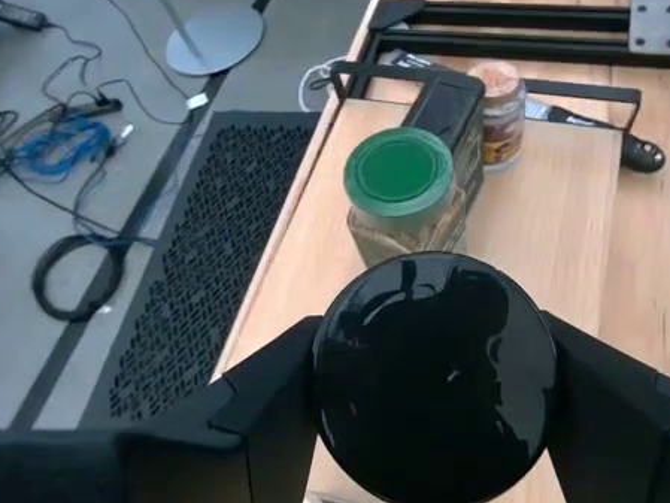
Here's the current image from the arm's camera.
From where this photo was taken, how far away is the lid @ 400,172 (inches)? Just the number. 7.7
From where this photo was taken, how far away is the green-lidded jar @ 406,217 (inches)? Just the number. 7.4
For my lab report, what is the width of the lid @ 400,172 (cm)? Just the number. 4.4
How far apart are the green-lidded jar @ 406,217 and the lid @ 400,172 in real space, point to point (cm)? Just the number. 2.0
